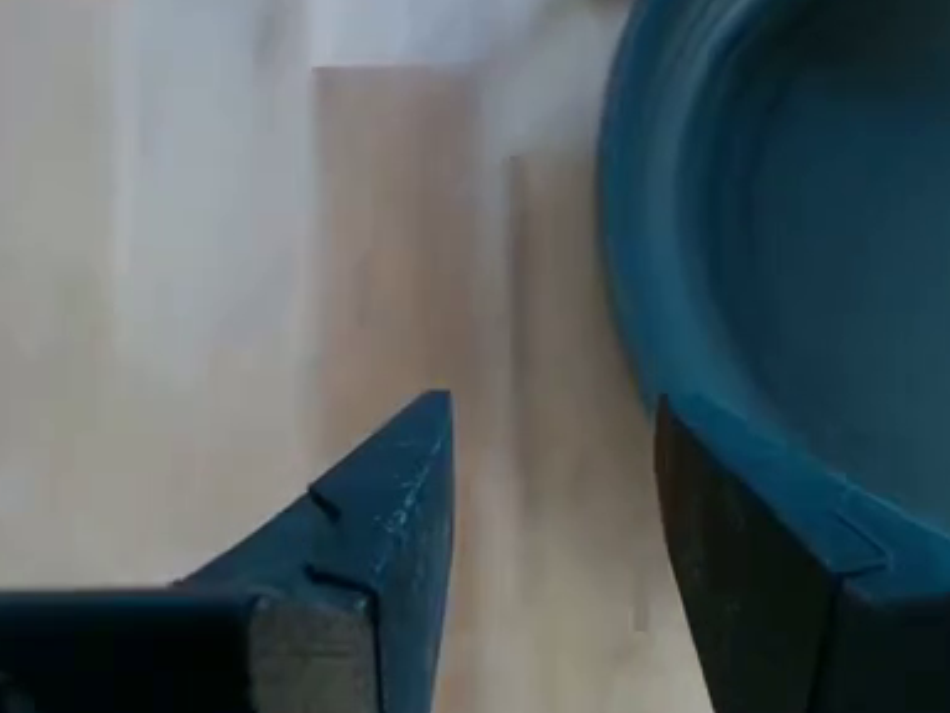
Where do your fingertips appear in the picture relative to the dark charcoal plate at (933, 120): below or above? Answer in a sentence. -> In the picture, the fingertips are below the dark charcoal plate at (933, 120).
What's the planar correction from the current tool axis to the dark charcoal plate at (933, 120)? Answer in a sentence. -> The sideways and vertical offset from the gripper's axis to the dark charcoal plate at (933, 120) is 9.9 cm to the right and 2.5 cm up.
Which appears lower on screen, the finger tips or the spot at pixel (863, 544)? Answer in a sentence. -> The spot at pixel (863, 544) is lower in the photo.
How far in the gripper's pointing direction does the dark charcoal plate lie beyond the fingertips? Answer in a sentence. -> The approach depth from the fingertips to the dark charcoal plate is about 10.2 cm.
